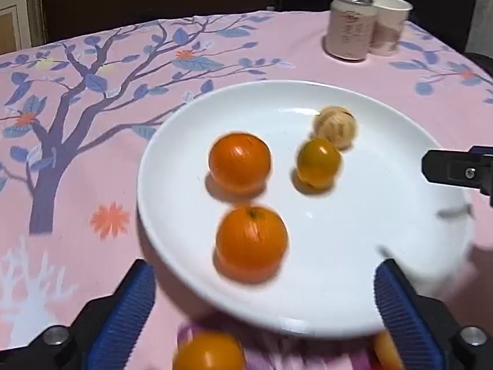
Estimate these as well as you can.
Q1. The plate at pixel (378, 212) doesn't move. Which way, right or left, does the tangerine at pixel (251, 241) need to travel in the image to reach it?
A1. right

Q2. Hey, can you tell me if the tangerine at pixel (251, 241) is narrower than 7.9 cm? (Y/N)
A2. Y

